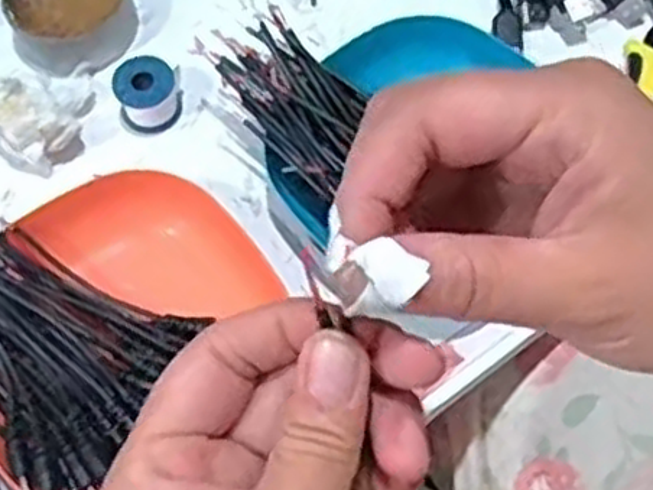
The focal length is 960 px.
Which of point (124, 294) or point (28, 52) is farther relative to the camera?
point (28, 52)

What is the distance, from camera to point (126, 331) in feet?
1.392

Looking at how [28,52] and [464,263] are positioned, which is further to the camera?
[28,52]

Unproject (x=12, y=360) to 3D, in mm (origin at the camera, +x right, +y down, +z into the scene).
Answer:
(-131, 48, 407)

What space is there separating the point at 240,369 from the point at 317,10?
320 mm

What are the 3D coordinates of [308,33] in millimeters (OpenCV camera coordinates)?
(-9, -113, 520)

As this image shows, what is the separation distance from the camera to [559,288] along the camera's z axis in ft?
0.735

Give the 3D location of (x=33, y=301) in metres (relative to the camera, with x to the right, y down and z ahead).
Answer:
(-0.126, 0.025, 0.422)

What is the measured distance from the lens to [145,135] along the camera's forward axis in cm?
49.5

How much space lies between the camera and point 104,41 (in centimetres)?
51.3

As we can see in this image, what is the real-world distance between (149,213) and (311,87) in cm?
9.5

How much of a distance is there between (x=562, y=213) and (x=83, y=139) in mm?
318

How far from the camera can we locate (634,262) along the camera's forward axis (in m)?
0.223

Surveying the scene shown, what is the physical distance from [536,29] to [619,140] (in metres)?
0.310

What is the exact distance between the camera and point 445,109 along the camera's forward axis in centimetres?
22.4

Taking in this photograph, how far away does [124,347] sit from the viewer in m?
0.420

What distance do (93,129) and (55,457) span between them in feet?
0.588

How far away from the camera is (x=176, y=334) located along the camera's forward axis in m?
0.429

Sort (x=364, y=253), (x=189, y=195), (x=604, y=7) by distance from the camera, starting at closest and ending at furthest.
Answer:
(x=364, y=253)
(x=189, y=195)
(x=604, y=7)

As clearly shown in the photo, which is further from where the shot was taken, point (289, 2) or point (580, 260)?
point (289, 2)

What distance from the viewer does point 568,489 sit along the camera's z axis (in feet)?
1.579

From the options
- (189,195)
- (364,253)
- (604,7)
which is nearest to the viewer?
(364,253)

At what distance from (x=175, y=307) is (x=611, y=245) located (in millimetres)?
259
